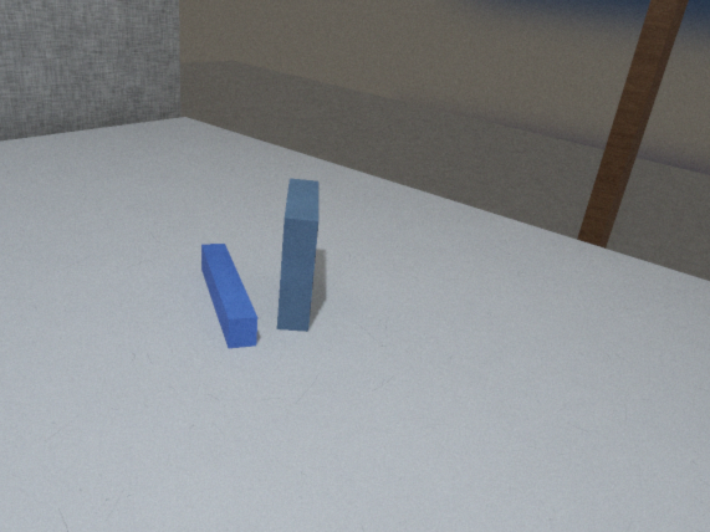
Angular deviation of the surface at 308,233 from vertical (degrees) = 0
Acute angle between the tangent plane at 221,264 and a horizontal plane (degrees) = 0
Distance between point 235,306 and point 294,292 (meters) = 0.039
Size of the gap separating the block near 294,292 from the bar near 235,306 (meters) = 0.018
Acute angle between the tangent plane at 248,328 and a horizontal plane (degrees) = 90
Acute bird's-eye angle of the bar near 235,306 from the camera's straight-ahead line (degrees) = 24
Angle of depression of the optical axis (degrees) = 25
